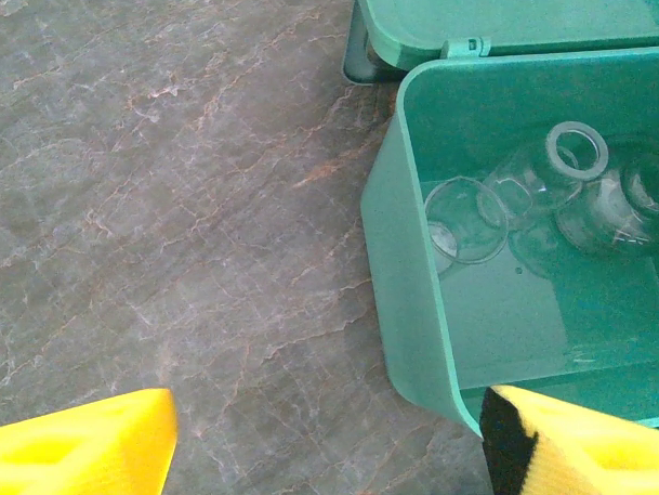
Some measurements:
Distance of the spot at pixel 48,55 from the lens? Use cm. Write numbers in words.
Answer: Thirty centimetres
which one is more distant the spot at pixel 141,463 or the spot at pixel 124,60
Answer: The spot at pixel 124,60
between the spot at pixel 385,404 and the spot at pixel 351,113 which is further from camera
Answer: The spot at pixel 351,113
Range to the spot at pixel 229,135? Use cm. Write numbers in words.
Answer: Thirty centimetres
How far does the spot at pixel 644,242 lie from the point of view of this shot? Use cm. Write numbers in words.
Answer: Twenty-seven centimetres
